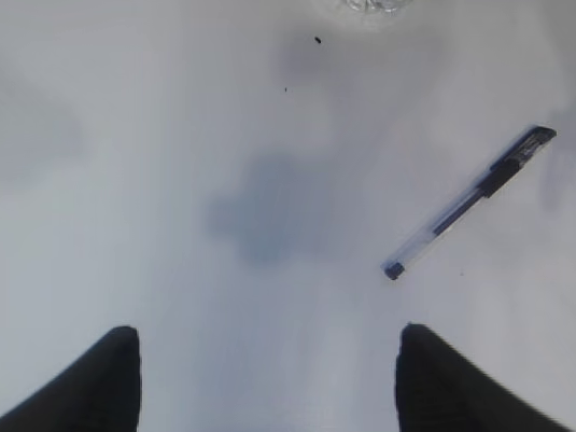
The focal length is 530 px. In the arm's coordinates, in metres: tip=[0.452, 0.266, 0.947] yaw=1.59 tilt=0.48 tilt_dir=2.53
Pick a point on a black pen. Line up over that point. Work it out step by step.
Black pen: at (541, 136)
Spot straight below the gripper: (169, 286)
Error right in the image ≈ 0.239 m
Error up in the image ≈ 0.094 m
Image right, in the arm's axes = (cos(yaw), sin(yaw)) = (cos(1.59), sin(1.59)) = (-0.019, 1.000)
Image up, in the arm's axes = (-sin(yaw), cos(yaw)) = (-1.000, -0.019)
Move = error right × image right + error up × image up = 0.239 × (-0.019, 1.000) + 0.094 × (-1.000, -0.019) = (-0.099, 0.237) m
Target = tip + move = (0.452, 0.266) + (-0.099, 0.237) = (0.353, 0.503) m
Length of the move = √((-0.099)² + 0.237²) = 0.257 m
Lined up before moving (within 0.02 m)? 0.257 ≥ 0.02, so no
